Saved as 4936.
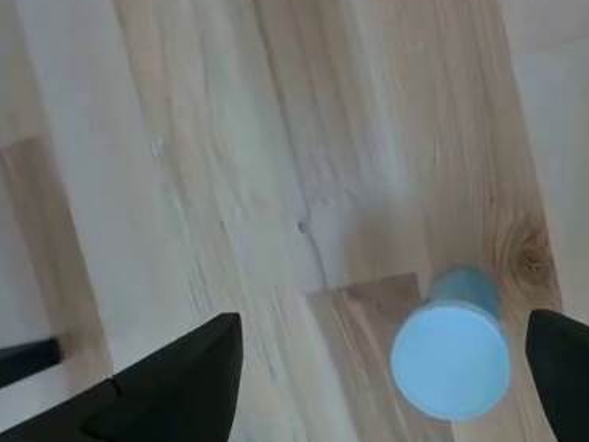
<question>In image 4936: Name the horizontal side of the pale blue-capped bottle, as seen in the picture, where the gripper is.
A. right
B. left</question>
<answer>B. left</answer>
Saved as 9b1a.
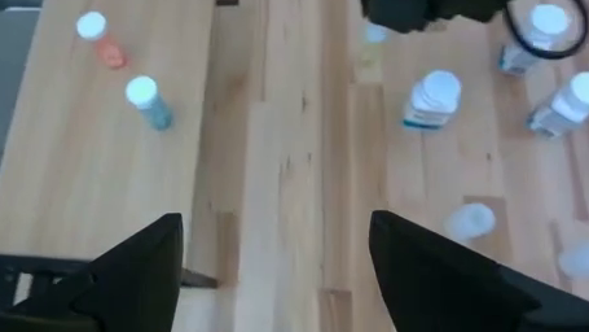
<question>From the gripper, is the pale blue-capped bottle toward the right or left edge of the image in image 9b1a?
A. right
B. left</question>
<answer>B. left</answer>
